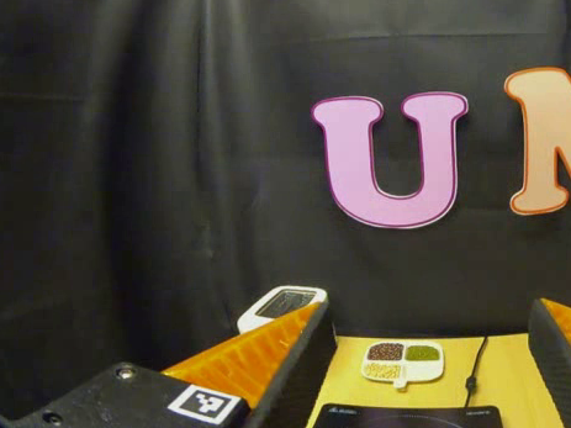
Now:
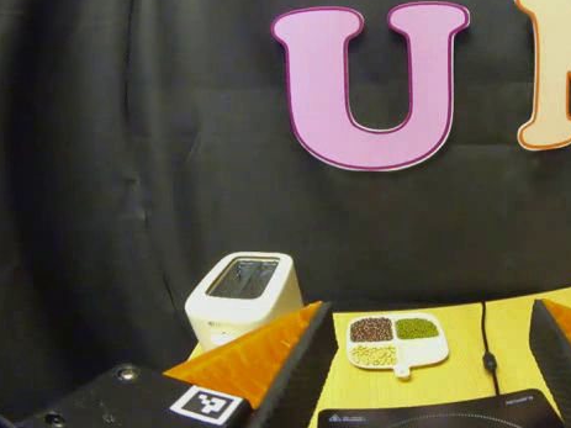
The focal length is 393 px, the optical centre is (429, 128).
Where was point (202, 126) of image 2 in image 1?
[260, 187]
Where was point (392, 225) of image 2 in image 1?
[410, 270]
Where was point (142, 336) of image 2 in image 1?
[196, 345]
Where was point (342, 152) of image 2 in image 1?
[369, 212]
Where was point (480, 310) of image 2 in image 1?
[481, 342]
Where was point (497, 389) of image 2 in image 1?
[467, 403]
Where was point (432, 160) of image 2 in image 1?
[442, 221]
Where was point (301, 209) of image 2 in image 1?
[339, 254]
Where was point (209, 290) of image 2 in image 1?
[257, 312]
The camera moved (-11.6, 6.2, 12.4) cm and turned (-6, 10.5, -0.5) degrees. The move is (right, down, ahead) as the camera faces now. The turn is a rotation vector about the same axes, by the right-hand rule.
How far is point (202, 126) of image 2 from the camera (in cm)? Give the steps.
In image 1: (260, 187)
Lens distortion: too large to triangulate
Estimated depth ≈ 55.7 cm
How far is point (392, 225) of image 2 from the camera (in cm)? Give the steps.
In image 1: (410, 270)
Lens distortion: too large to triangulate
Estimated depth ≈ 61.5 cm
